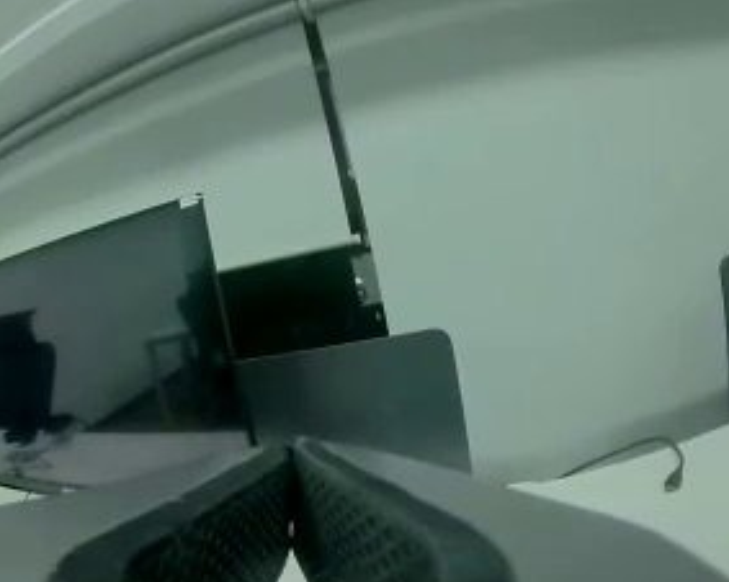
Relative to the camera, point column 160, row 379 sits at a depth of 42.6 centimeters.
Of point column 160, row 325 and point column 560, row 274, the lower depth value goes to point column 160, row 325.
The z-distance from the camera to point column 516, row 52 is 77.8 centimeters.
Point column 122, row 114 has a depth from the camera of 89.9 centimeters.
